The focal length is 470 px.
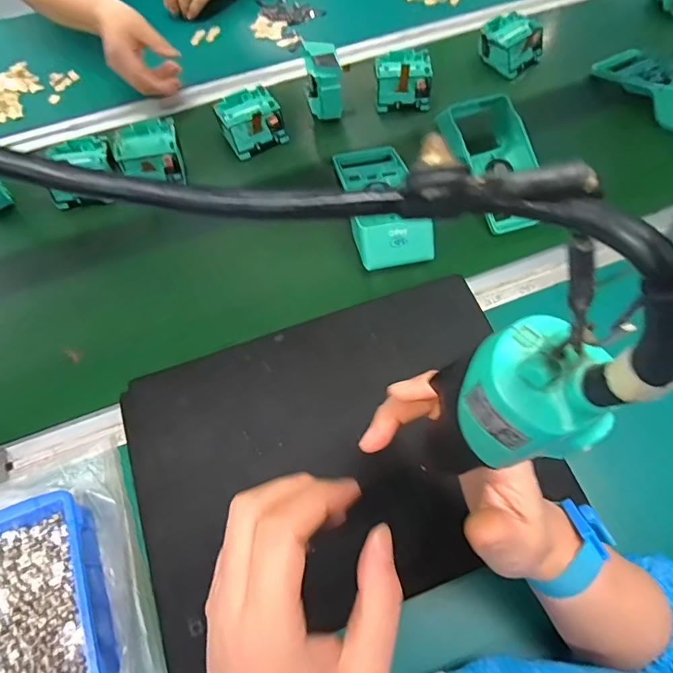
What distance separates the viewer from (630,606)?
0.979ft

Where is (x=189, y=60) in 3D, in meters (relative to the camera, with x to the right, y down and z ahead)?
(-0.219, -0.410, 0.703)

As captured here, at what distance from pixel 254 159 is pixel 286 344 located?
11.61 inches

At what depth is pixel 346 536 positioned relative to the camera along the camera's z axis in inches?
14.78

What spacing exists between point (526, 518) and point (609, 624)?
121mm

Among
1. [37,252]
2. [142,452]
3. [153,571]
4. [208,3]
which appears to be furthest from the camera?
[208,3]

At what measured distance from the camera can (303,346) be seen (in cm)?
46.0

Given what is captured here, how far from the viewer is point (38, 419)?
1.540 feet

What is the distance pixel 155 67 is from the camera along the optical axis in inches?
25.83

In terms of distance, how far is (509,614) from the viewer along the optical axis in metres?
0.401

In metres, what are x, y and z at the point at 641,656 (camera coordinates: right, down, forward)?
(0.194, 0.203, 0.300)

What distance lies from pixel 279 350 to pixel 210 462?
0.390ft

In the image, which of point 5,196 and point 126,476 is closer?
point 126,476

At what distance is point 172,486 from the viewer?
410 mm

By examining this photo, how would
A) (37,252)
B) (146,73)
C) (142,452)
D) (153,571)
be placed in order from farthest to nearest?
(146,73) > (37,252) > (142,452) > (153,571)

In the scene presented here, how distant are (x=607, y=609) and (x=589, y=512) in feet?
0.189

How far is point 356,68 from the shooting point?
64.6cm

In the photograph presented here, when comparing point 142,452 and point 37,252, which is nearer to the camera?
point 142,452

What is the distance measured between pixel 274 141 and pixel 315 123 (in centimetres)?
6.7

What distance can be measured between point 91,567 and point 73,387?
0.181m

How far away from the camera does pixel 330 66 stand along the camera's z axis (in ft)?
1.928

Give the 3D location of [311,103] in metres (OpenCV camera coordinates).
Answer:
(-0.035, -0.318, 0.646)
